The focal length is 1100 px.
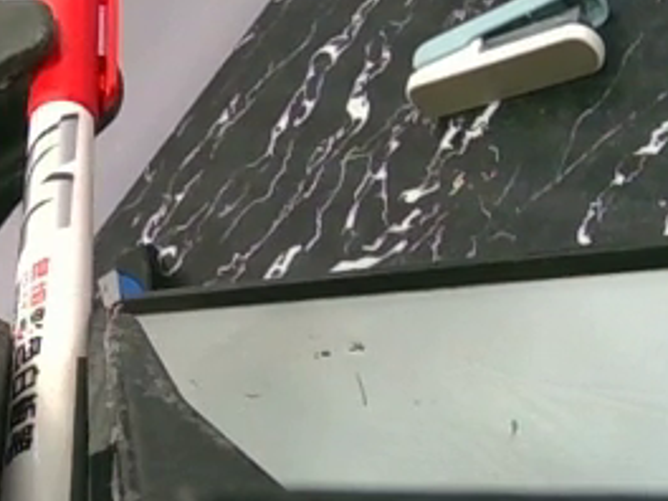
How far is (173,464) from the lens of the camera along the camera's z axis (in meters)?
0.091

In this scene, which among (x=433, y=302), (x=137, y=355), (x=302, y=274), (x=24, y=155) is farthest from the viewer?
(x=302, y=274)

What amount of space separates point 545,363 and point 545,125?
1.130 feet

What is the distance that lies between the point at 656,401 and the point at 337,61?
51.9 cm

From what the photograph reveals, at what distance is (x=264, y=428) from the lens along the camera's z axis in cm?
31.3

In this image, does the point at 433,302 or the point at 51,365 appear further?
the point at 433,302

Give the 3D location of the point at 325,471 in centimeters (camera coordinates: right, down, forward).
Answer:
(-0.4, 5.9, 30.3)

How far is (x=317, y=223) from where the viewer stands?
2.093 ft

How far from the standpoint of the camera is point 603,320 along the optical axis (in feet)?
0.786

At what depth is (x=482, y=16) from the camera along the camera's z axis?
0.617 meters

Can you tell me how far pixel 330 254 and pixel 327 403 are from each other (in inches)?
12.69

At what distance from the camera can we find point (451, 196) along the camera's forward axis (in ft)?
1.924

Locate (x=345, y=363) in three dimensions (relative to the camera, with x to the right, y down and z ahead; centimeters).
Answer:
(0.2, 2.8, 28.7)

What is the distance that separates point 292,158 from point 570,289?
465 mm

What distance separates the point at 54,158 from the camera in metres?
0.157

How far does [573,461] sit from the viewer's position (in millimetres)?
256

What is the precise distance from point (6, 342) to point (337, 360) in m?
0.166

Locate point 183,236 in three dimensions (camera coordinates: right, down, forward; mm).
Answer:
(-99, -9, 711)

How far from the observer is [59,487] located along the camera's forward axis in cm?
11.6

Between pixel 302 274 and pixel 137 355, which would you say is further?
pixel 302 274

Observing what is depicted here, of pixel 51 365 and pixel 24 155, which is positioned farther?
pixel 24 155

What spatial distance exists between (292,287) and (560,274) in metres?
0.073

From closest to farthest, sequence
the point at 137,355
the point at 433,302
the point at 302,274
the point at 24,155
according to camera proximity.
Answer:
the point at 137,355 < the point at 24,155 < the point at 433,302 < the point at 302,274
